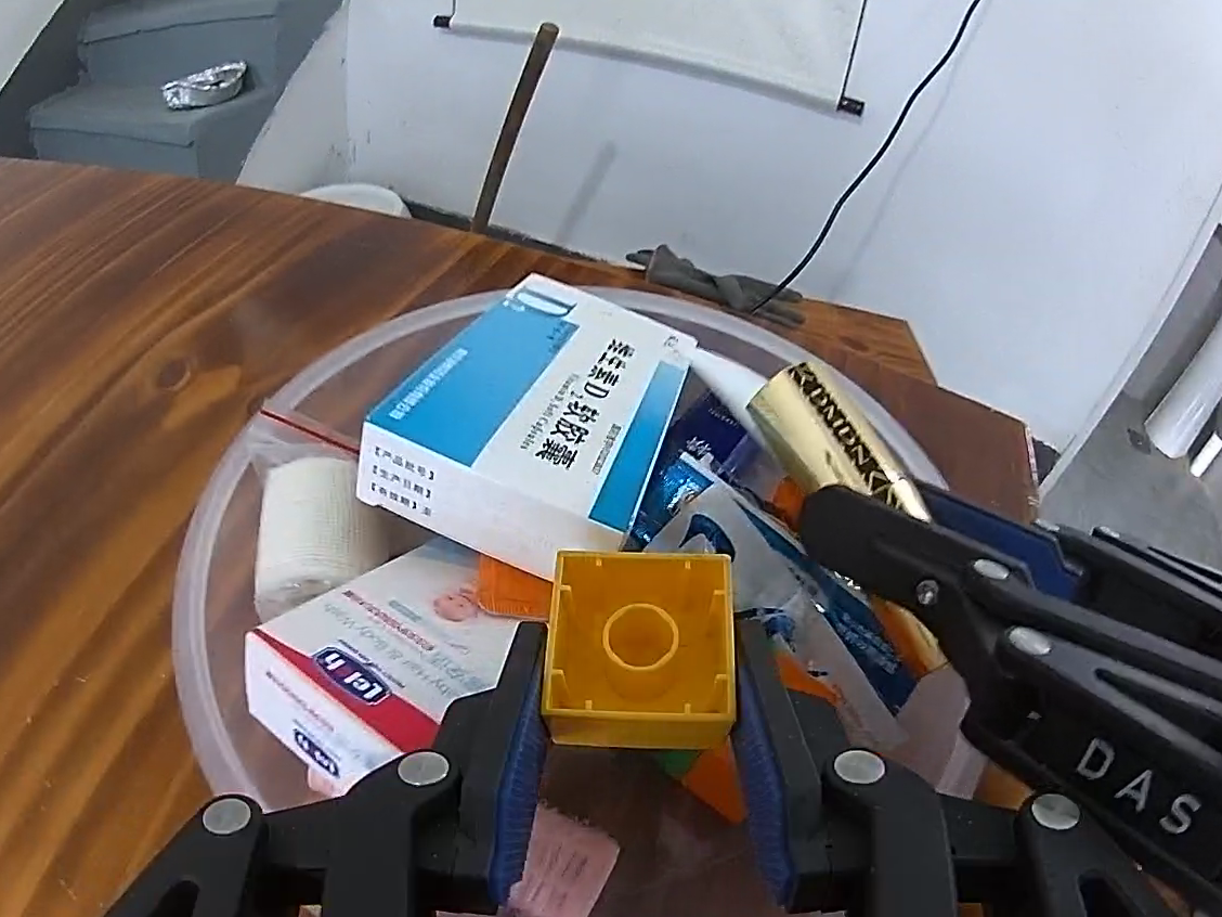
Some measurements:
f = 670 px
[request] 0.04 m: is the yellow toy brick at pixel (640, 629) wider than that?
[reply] no
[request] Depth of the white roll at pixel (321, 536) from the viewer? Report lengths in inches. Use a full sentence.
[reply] Seen from the camera, the white roll at pixel (321, 536) lies at a depth of 5.9 in.
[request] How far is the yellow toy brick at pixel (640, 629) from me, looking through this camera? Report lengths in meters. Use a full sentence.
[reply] From where the picture was taken, the yellow toy brick at pixel (640, 629) is about 0.105 m away.
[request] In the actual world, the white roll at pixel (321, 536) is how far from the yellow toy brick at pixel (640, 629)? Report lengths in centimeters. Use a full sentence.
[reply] The real-world distance between the white roll at pixel (321, 536) and the yellow toy brick at pixel (640, 629) is approximately 9.0 cm.
